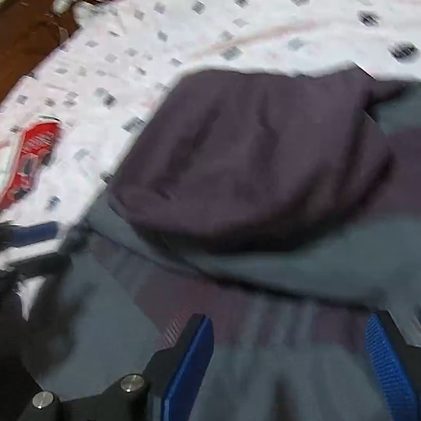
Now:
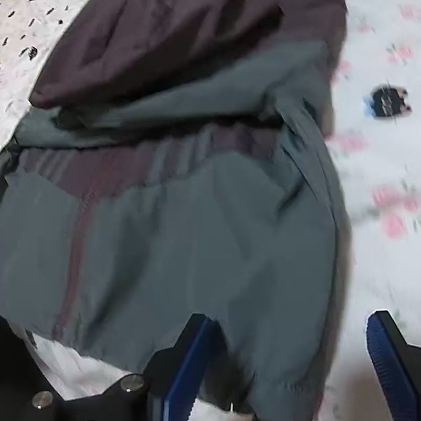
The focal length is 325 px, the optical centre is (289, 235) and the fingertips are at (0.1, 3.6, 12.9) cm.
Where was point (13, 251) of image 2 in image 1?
[77, 352]
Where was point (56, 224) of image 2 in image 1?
[131, 345]
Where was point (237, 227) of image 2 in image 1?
out of view
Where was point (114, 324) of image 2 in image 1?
out of view
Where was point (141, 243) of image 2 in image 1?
[230, 407]
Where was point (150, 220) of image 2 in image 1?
[241, 387]
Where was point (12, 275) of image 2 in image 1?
[74, 373]
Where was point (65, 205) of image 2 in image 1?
[142, 329]
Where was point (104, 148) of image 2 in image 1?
[189, 277]
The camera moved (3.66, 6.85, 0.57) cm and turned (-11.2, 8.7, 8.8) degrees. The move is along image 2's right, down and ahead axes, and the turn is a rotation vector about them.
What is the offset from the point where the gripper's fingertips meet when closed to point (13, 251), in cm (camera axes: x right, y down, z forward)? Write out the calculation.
Match in image 1: (77, 352)
Lens distortion: too large to triangulate
Depth by eye ≈ 19.6 cm
Right of the camera ≈ -22.9 cm
Down from the camera ≈ 1.3 cm
Offset = (right, down, depth) - fingertips = (-22.9, 1.3, 19.6) - (0.1, 3.6, 12.9) = (-23.0, -2.3, 6.7) cm
Between the fingers? no
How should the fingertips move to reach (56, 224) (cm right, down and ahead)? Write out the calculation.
Match in image 1: (131, 345)
Lens distortion: too large to triangulate
Depth by eye ≈ 19.4 cm
Right of the camera ≈ -17.1 cm
Down from the camera ≈ -0.8 cm
Offset = (right, down, depth) - fingertips = (-17.1, -0.8, 19.4) - (0.1, 3.6, 12.9) = (-17.2, -4.4, 6.5) cm
Between the fingers? no
